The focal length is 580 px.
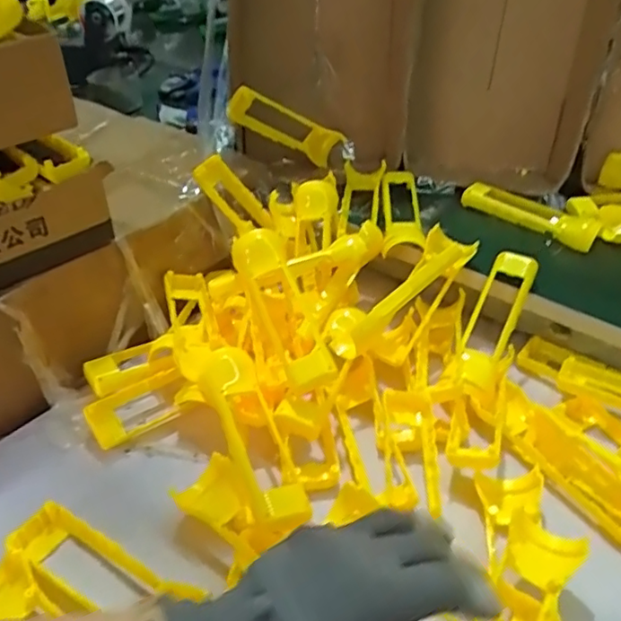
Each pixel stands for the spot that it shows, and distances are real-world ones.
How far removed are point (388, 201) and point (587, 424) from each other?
34.2cm

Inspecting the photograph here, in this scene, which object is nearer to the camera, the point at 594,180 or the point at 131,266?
the point at 131,266

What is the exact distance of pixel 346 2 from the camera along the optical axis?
863 millimetres

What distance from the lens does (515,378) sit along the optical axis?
605 millimetres

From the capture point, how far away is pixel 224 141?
2.263 ft

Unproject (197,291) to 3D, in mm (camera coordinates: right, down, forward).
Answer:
(-124, -21, 644)

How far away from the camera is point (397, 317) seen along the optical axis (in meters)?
0.629

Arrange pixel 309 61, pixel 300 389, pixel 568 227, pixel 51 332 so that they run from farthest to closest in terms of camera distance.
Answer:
1. pixel 309 61
2. pixel 568 227
3. pixel 51 332
4. pixel 300 389

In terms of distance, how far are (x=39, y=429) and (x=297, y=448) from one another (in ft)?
0.754

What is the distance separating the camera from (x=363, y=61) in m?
0.936

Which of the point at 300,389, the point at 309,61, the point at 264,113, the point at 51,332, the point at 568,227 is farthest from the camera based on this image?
the point at 309,61

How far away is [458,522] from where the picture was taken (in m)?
0.464

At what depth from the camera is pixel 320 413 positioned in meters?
0.503

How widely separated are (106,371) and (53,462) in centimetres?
9.6

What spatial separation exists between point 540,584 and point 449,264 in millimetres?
309

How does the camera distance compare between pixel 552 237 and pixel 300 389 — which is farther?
pixel 552 237

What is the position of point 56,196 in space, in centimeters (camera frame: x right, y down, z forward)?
(-21.9, -9.8, 50.3)

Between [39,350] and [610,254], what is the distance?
61.3 cm

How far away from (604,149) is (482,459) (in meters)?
0.550

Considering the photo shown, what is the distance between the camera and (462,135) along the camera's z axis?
2.684 feet

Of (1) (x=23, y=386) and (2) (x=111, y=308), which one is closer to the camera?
(1) (x=23, y=386)

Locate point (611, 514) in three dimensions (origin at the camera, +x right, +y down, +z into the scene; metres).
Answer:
(0.238, 0.162, 0.462)

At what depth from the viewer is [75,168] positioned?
0.526 meters
